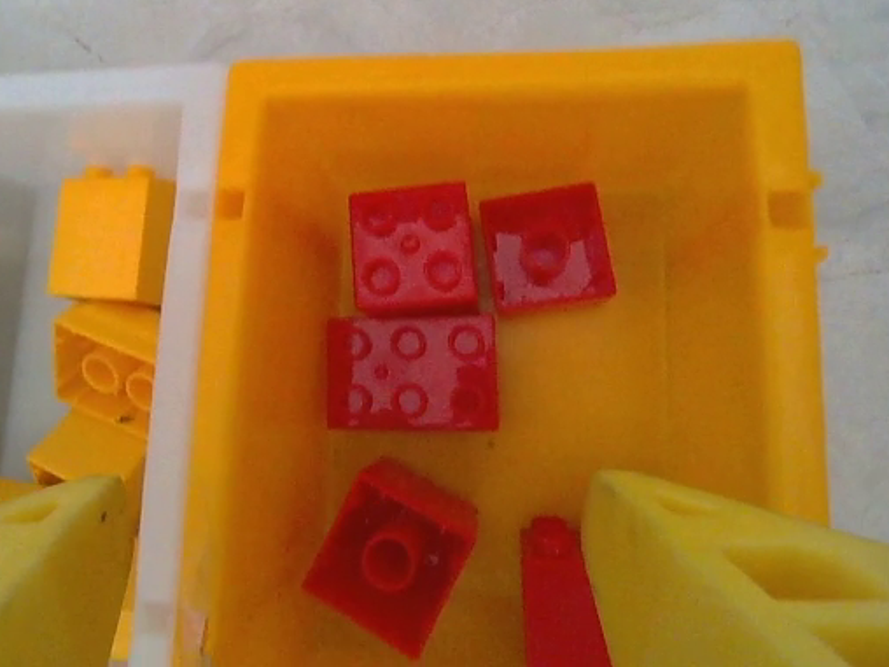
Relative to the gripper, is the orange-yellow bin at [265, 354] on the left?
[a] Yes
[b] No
a
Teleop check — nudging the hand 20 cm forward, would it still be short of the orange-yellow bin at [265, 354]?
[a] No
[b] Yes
a
